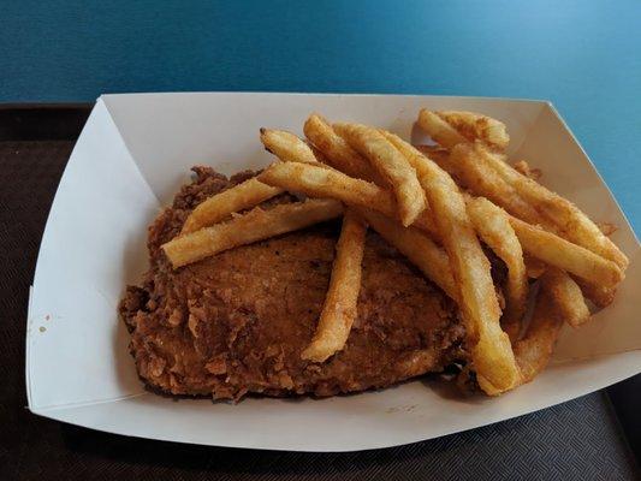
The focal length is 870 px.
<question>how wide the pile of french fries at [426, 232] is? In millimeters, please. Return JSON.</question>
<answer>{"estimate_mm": 90}</answer>
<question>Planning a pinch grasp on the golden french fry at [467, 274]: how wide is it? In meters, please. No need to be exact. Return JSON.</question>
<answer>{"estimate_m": 0.01}</answer>
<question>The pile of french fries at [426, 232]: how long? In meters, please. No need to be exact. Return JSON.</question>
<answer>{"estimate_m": 0.13}</answer>
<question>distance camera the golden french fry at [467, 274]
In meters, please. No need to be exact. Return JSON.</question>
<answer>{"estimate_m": 0.26}</answer>
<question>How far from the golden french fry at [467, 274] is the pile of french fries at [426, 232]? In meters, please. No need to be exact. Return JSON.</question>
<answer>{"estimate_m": 0.03}</answer>
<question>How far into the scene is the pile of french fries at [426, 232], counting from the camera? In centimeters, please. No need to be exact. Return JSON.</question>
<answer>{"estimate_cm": 28}</answer>
